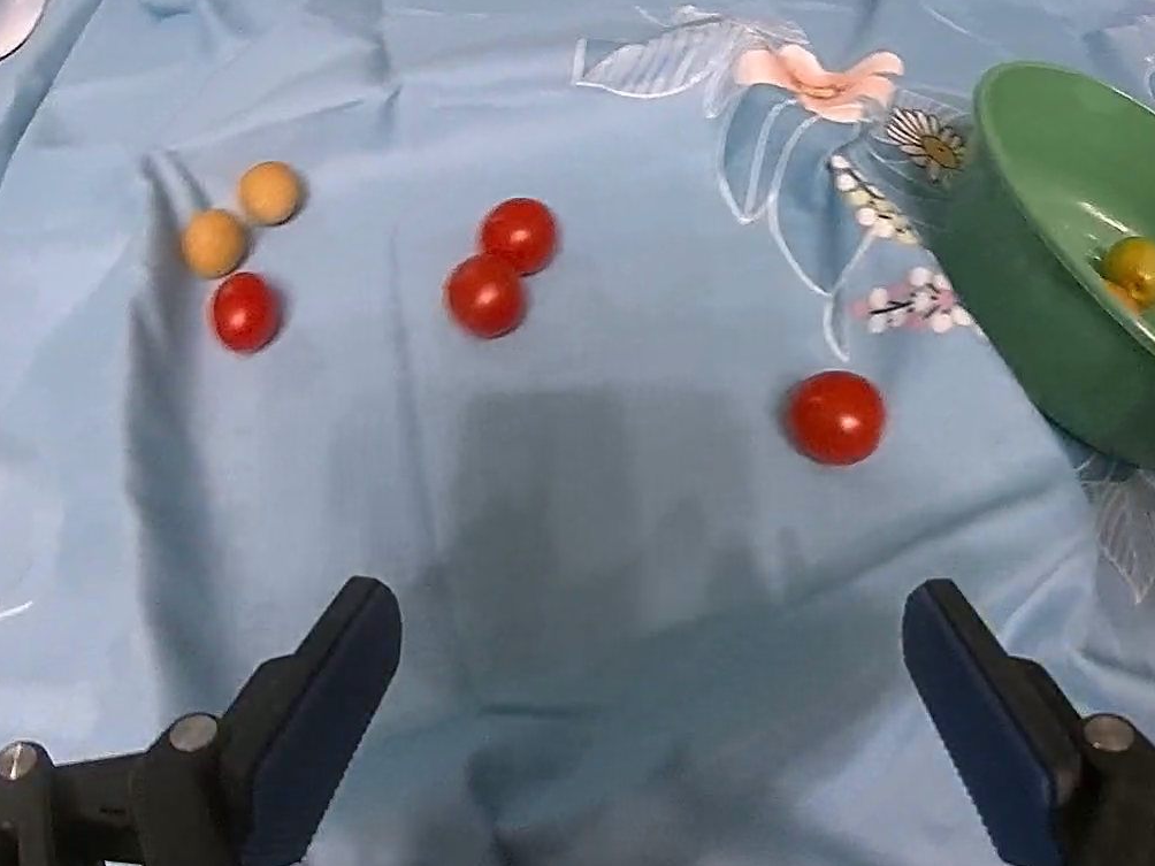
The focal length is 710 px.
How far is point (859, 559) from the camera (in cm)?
21.0
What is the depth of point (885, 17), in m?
0.39
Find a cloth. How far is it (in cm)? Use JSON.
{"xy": [648, 821], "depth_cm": 15.7}
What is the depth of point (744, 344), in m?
0.26
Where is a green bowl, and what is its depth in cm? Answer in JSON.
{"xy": [1076, 167], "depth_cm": 31.9}
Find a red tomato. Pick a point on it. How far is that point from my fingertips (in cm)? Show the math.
Where the fingertips would meet: at (659, 581), depth ~ 13.1 cm
Red tomato: at (520, 229), depth ~ 24.6 cm
Ahead = object depth - fingertip depth = 24.6 - 13.1 = 11.5 cm
Right of the fingertips ~ -5.0 cm
Down from the fingertips ~ -9.5 cm
Total distance = sqrt(ahead**2 + right**2 + down**2) = sqrt(11.5**2 + (-5.0)**2 + (-9.5)**2) = 15.7 cm
